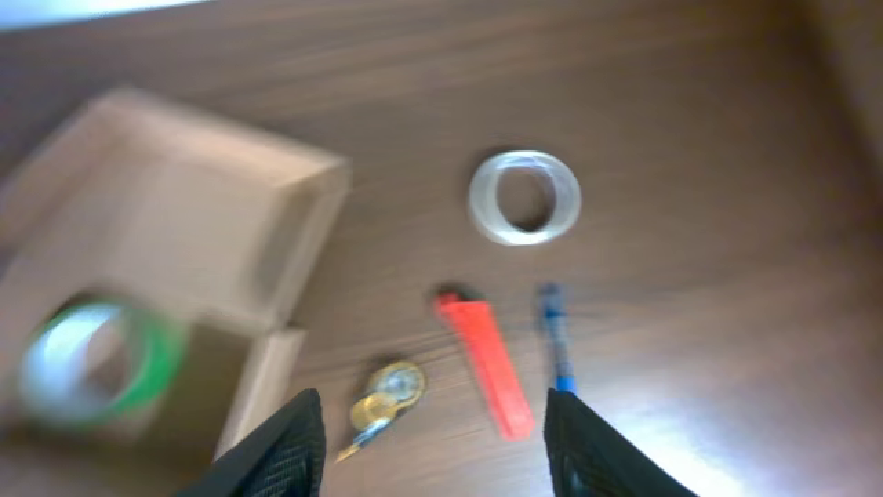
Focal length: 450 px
**Question:** what's the forward distance to the white tape roll at (531, 160) from the fingertips along the gripper's pointing direction
**Answer:** 15.0 in

**Question:** how far forward must the claw go to be level with the red box cutter at (464, 311)
**Answer:** 11.2 in

**Question:** left or right to line up w/ the white tape roll at (531, 160)?
**Answer:** right

**Question:** What's the lateral misalignment of the red box cutter at (464, 311) relative to the jaws?
**Answer:** right: 0.9 in

